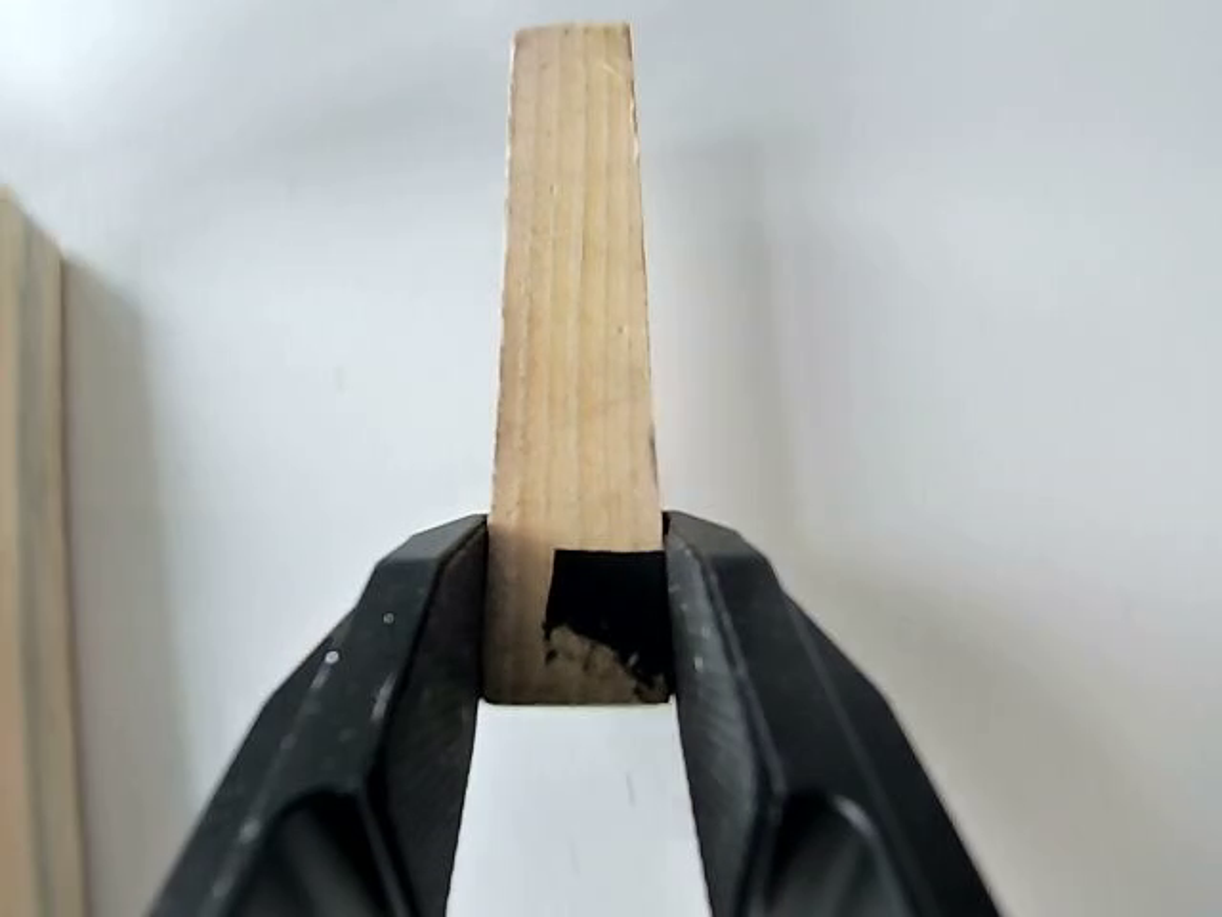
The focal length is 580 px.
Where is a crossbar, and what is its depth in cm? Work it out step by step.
Location: (571, 287)
Opposite edges: (501, 365), (648, 362)
Apparent span = √((648 − 501)² + (365 − 362)²) = 147 px
Actual span ≈ 2.6 cm
Distance = focal length × actual span / apparent span = 580 × 2.6 / 147 = 10.3 cm
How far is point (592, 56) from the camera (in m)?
0.124
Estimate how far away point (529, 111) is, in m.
0.121
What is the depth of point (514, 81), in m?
0.124
